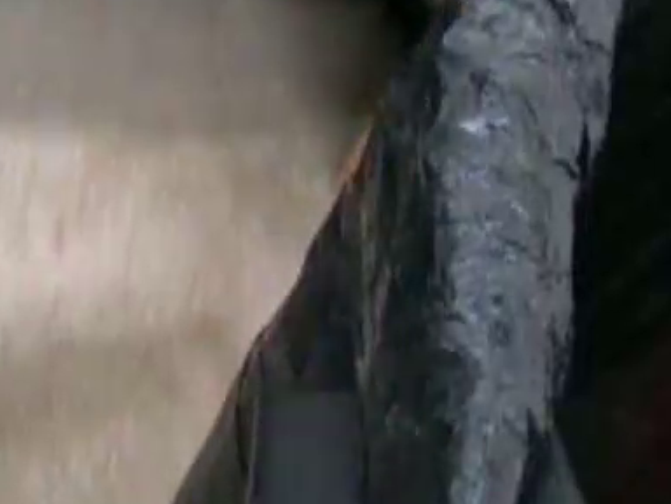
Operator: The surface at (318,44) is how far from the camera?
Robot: 81.3 centimeters
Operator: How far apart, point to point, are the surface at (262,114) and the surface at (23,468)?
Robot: 35.5 centimeters
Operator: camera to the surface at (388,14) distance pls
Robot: 96.0 centimeters
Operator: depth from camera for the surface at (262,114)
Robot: 68.6 centimeters
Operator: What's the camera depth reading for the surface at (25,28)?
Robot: 55.1 centimeters
